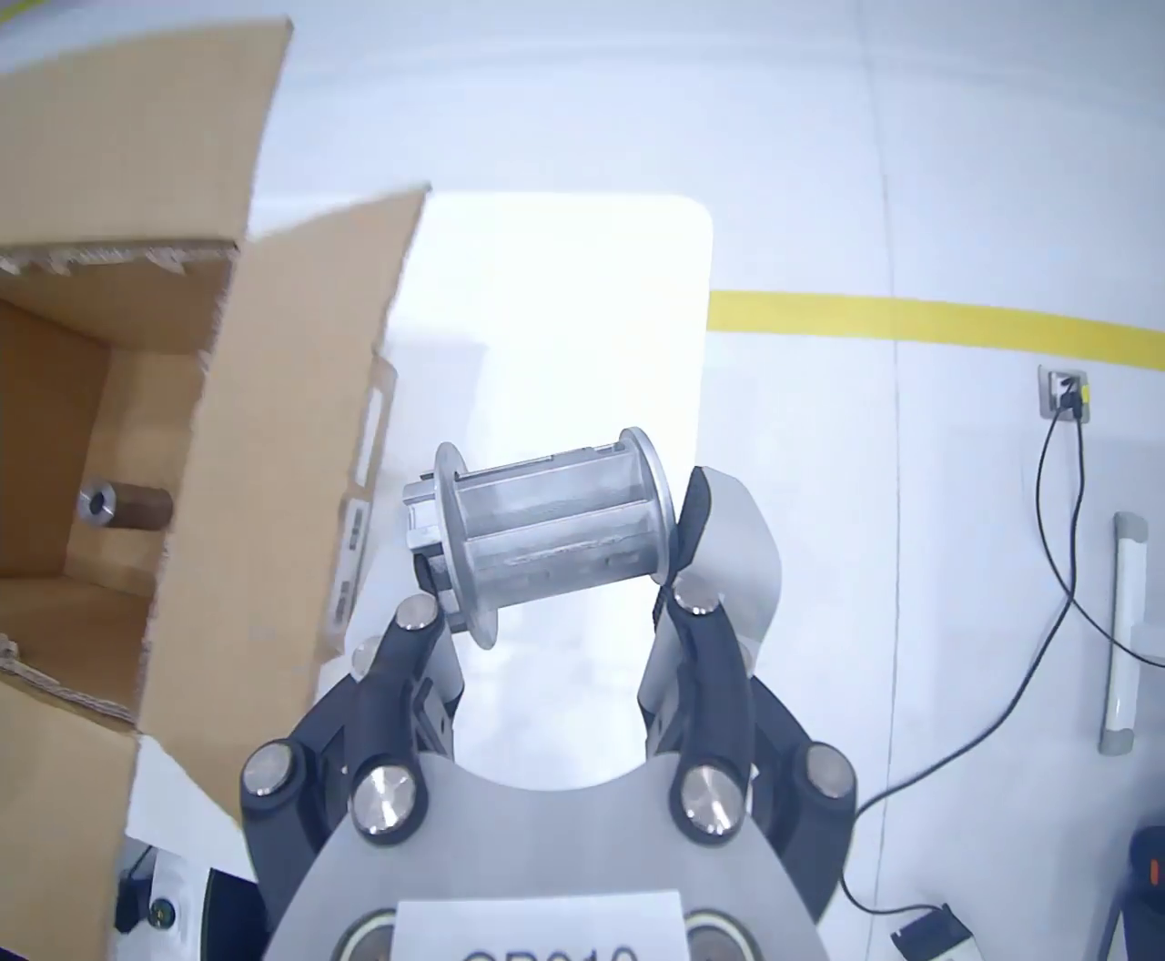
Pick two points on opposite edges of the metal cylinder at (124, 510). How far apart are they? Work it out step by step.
Physical span ~ 3.5 cm
Edges: (123, 528), (127, 483)
Span in pixels = sqrt((127 - 123)**2 + (528 - 483)**2) = 45 px
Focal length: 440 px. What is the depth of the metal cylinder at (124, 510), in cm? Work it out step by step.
Distance = focal length * physical span / span in pixels = 440 * 3.5 / 45 = 34.2 cm
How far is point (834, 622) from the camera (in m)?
0.786
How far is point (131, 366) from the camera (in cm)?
38.9
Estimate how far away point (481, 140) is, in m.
1.050
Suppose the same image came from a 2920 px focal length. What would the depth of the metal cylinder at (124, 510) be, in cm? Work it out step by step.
Distance = focal length * physical span / span in pixels = 2920 * 3.5 / 45 = 227.1 cm
